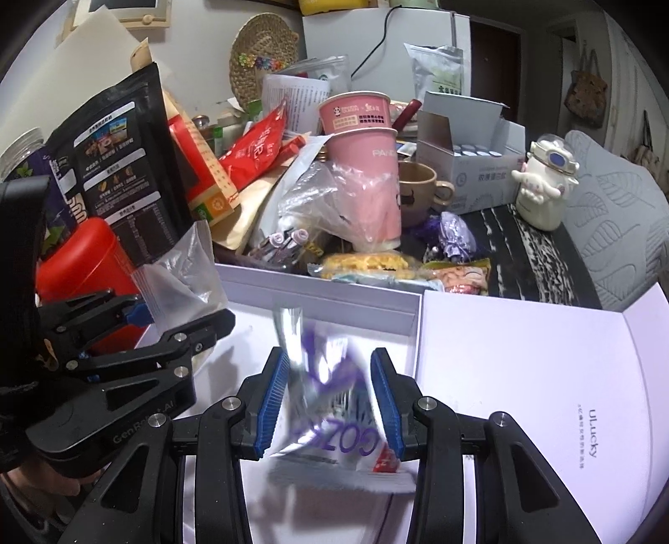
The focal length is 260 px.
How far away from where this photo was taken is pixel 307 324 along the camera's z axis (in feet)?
0.80

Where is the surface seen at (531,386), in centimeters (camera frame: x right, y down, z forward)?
(12.6, 6.3, 11.5)

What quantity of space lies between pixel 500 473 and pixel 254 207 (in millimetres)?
289

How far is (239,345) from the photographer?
235 millimetres

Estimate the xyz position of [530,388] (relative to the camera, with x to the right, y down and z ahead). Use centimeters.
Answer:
(12.5, 6.4, 11.4)

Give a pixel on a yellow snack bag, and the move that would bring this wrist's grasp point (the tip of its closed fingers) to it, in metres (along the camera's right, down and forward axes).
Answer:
(364, 264), offset (0.029, -0.055, 0.092)

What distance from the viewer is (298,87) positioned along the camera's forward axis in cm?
28.2

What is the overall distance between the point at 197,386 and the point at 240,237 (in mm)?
154

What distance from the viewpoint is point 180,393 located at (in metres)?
0.08

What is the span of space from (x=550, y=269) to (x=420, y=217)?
8.46 inches

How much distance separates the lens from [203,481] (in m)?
0.04

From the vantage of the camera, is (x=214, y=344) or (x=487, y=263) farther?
(x=487, y=263)

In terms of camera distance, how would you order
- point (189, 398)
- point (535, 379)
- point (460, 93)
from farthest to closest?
point (460, 93), point (535, 379), point (189, 398)

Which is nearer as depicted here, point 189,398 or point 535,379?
point 189,398

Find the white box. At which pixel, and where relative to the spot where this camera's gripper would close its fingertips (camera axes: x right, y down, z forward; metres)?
(318, 293), offset (-0.010, -0.030, 0.091)

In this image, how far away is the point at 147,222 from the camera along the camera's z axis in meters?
0.21

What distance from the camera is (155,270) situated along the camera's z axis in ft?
0.40

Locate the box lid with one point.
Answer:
(544,398)

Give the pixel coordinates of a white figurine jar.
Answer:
[544, 184]

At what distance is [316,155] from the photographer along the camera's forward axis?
0.23 meters

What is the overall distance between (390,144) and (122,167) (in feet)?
0.91
